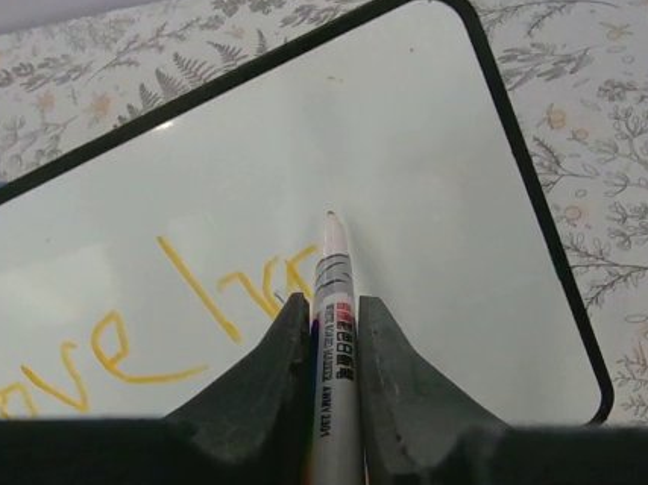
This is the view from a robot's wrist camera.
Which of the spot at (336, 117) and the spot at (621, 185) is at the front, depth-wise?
spot at (336, 117)
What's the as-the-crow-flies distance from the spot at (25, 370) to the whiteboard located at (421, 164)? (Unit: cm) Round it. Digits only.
17
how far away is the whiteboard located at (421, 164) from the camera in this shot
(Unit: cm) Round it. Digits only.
24
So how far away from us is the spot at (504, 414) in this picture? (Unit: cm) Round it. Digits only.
29
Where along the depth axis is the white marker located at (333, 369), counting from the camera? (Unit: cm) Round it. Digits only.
12
